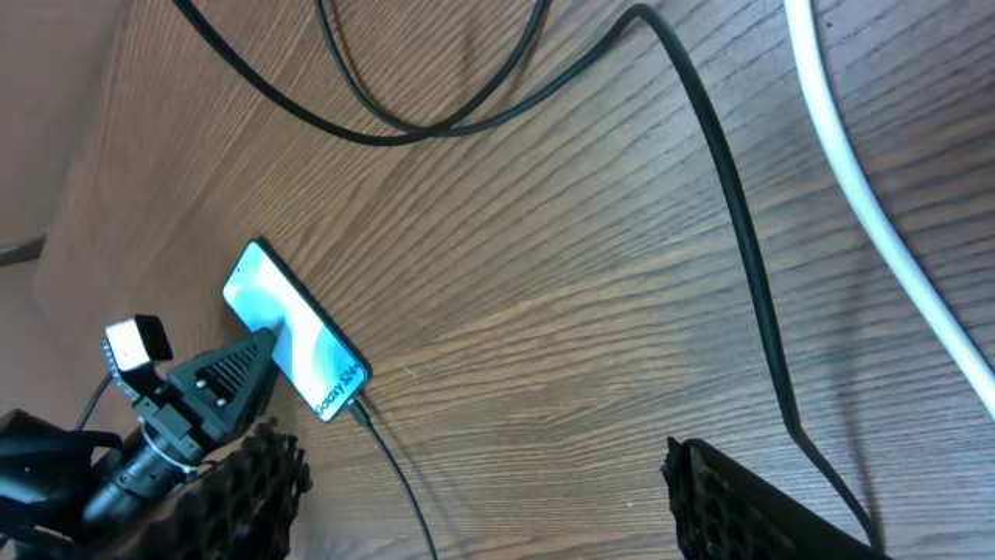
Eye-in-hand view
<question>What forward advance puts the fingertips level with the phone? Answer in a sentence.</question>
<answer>The phone lies ahead of the gripper tips, along the gripper axis, by 29.3 cm.</answer>
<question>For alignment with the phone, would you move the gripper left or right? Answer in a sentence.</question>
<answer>With the gripper as reference, the phone sits to the left.</answer>
